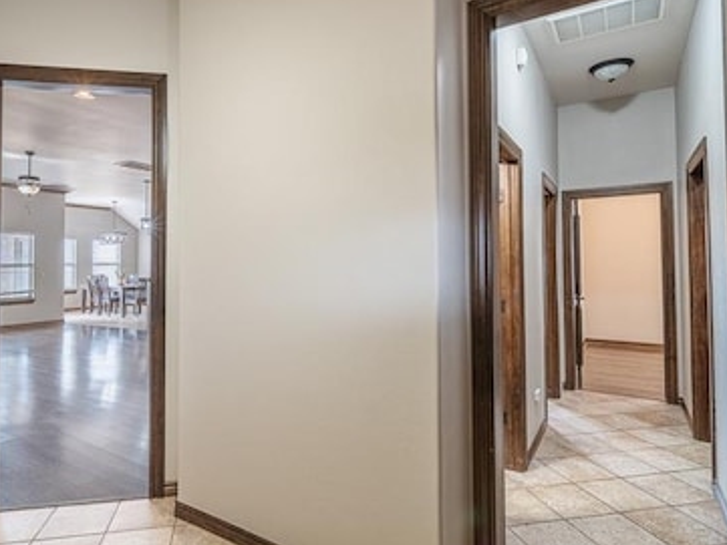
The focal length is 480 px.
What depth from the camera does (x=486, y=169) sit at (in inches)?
74.8

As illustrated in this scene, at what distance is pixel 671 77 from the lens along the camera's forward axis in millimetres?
4592

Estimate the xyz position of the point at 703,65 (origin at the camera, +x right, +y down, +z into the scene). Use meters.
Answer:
(2.01, -1.26, 3.05)

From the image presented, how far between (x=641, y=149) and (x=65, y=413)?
19.5ft

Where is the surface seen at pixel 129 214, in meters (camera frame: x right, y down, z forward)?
(-6.72, -1.69, 12.99)

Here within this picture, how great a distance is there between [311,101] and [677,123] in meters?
4.04

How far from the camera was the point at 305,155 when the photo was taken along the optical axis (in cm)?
194

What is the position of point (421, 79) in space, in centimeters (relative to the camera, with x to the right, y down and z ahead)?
(19, -67, 166)

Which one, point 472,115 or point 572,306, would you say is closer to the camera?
point 472,115

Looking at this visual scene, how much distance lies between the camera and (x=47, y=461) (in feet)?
9.79

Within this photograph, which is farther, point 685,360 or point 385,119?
point 685,360

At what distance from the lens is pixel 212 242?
2.23m

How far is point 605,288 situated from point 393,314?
7543mm

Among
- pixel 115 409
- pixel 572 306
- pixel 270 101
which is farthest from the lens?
pixel 572 306

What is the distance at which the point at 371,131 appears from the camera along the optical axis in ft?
5.82

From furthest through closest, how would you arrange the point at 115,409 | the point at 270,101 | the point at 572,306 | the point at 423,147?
the point at 572,306, the point at 115,409, the point at 270,101, the point at 423,147

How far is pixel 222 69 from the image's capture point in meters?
2.17

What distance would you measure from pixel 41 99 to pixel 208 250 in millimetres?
3503

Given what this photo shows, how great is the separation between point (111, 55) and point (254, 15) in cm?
97

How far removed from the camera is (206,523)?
2287 mm

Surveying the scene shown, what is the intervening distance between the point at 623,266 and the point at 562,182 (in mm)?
3577

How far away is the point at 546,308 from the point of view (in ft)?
15.3

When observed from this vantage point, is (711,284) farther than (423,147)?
Yes
